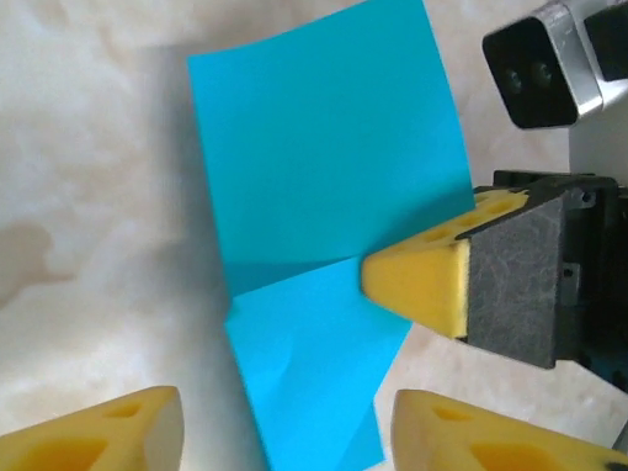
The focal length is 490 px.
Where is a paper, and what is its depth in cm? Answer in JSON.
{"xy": [331, 133], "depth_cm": 18.2}
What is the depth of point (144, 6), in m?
0.228
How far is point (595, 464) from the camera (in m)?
0.064
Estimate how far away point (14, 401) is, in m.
0.162
